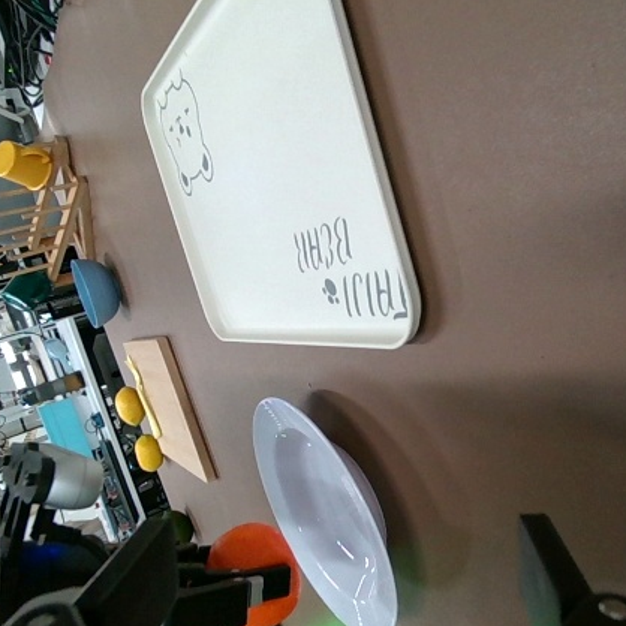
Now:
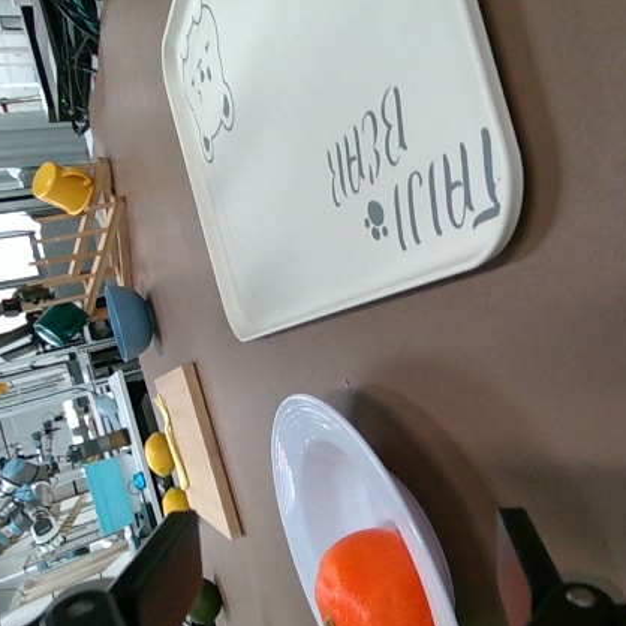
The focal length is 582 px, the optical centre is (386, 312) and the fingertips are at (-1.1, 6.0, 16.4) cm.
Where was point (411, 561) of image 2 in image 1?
[357, 511]
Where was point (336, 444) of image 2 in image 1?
[303, 432]
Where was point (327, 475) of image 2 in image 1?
[296, 452]
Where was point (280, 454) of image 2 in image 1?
[259, 435]
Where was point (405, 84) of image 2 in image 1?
[350, 219]
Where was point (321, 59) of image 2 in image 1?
[289, 174]
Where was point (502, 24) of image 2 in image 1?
[409, 215]
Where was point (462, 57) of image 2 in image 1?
[385, 224]
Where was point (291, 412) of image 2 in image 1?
[268, 409]
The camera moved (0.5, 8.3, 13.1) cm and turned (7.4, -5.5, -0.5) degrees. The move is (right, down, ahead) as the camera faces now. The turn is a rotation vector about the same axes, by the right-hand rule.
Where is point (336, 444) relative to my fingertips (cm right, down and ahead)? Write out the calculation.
Same point in image 1: (303, 432)
Lens distortion: small
Without the rotation = (303, 432) rotated by (-7.4, 5.5, 0.5) degrees = (356, 511)
Shift in y = 511 - 444 = 67 px
Pixels from centre = 511 - 312 = 199 px
Depth = (focal length · move down - pixels from centre · move ahead) / shift = (582 · 8.3 - 199 · 13.1) / 67 = (4830.6 - 2606.9) / 67 = 2223.7 / 67 = 33.2 cm
Right of the camera = (x - centre x) · depth / focal length = (336 - 386) · 33.2 / 582 = -2.9 cm
Down from the camera = (y - centre y) · depth / focal length = (444 - 312) · 33.2 / 582 = 7.5 cm
Offset = (right, down, depth) - fingertips = (-2.9, 7.5, 33.2) - (-1.1, 6.0, 16.4) = (-1.8, 1.5, 16.8) cm
Is that point where the fingertips would close? no
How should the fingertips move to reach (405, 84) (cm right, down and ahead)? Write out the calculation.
Same point in image 1: (350, 219)
Lens distortion: small
Without the rotation = (350, 219) rotated by (-7.4, 5.5, 0.5) degrees = (407, 295)
Shift in y = 295 - 84 = 211 px
Pixels from centre = 295 - 312 = -17 px
Depth = (focal length · move down - pixels from centre · move ahead) / shift = (582 · 8.3 - (-17) · 13.1) / 211 = (4830.6 - (-222.7)) / 211 = 5053.3 / 211 = 23.9 cm
Right of the camera = (x - centre x) · depth / focal length = (405 - 386) · 23.9 / 582 = 0.8 cm
Down from the camera = (y - centre y) · depth / focal length = (84 - 312) · 23.9 / 582 = -9.4 cm
Offset = (right, down, depth) - fingertips = (0.8, -9.4, 23.9) - (-1.1, 6.0, 16.4) = (1.9, -15.4, 7.5) cm
Is that point where the fingertips would close? no
